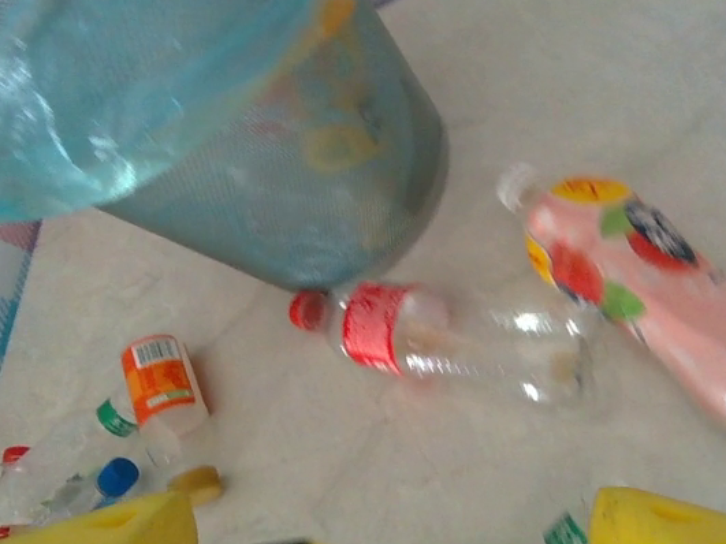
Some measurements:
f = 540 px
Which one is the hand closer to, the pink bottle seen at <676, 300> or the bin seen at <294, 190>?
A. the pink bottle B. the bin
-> A
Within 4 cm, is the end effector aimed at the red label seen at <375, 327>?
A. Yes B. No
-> B
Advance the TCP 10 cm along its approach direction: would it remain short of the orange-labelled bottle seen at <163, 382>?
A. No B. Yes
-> B
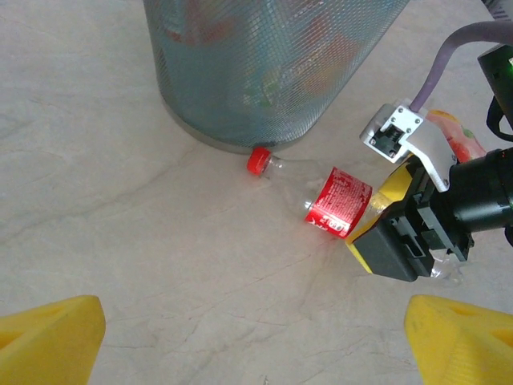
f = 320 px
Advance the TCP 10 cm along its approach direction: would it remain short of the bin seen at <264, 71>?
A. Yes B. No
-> A
